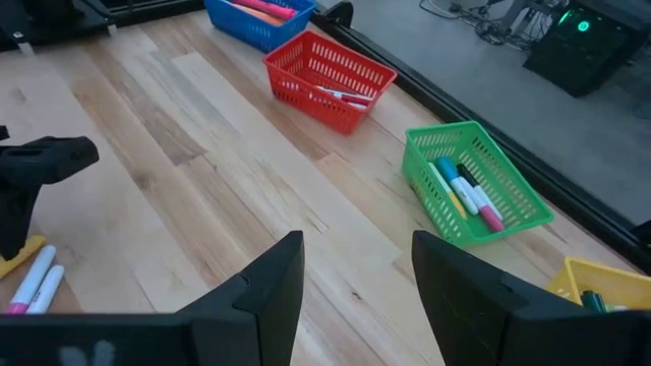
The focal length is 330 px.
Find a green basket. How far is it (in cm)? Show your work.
Location: (460, 141)
Edges: (425, 208), (507, 159)
Apparent size = √((507 − 425)² + (208 − 159)²) = 96 px
Actual size ≈ 11.7 cm
Depth = focal length × actual size / apparent size = 330 × 11.7 / 96 = 40.2 cm
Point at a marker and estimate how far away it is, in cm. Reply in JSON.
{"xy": [44, 296], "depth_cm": 26.0}
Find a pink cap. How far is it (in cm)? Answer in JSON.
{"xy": [486, 212], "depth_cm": 38.9}
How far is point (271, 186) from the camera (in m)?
0.38
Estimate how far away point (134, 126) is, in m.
0.39
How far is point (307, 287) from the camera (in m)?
0.31
